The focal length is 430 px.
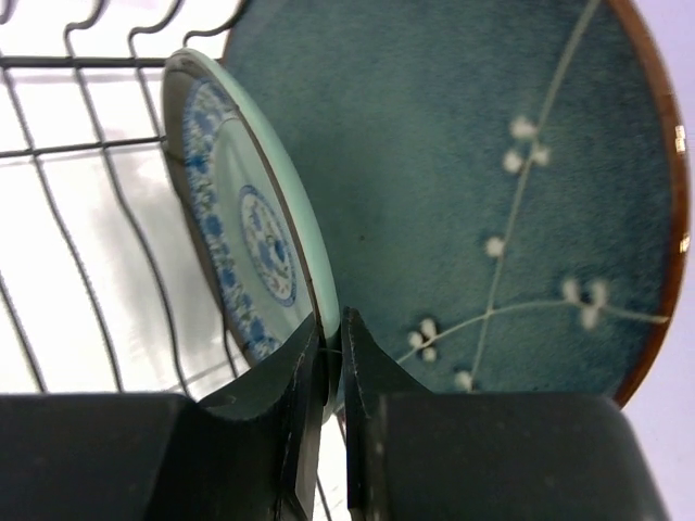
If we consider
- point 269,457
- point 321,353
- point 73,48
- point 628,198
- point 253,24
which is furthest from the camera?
point 73,48

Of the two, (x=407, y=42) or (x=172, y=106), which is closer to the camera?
(x=407, y=42)

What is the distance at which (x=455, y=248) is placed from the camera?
0.157m

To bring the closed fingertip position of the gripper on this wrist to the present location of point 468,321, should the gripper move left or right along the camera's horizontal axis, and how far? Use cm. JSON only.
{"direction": "right", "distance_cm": 5.0}

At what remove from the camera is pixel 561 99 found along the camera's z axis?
11.1cm

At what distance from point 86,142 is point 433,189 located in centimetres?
17.5

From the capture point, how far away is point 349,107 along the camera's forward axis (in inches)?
6.55

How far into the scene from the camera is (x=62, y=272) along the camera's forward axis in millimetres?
200

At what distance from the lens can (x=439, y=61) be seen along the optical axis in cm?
13.6

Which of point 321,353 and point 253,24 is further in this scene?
point 253,24

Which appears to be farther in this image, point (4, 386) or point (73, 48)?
point (73, 48)

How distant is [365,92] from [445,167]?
4.2cm

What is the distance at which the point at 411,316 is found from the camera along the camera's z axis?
0.589 ft

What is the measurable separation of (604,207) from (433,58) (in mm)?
70

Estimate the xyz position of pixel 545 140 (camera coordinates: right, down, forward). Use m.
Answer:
(0.055, -0.035, 0.120)

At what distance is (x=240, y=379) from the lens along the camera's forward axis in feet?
0.290

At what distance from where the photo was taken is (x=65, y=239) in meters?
0.202

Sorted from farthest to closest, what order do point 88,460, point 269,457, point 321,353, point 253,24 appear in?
1. point 253,24
2. point 321,353
3. point 269,457
4. point 88,460

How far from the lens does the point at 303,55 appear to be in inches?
6.74

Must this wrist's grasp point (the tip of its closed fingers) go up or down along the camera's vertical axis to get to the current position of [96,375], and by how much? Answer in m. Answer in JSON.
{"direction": "down", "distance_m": 0.035}

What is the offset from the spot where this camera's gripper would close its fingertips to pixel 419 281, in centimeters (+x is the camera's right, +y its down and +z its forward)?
(3.3, -1.2, 2.3)

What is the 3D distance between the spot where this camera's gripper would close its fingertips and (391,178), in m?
0.058

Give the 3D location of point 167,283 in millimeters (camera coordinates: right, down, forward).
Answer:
(-99, 11, 232)

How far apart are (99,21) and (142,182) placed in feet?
0.282

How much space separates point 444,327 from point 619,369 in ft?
0.217

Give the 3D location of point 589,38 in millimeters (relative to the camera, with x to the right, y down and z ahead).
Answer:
(56, -53, 99)

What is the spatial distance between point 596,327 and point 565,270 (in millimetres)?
18
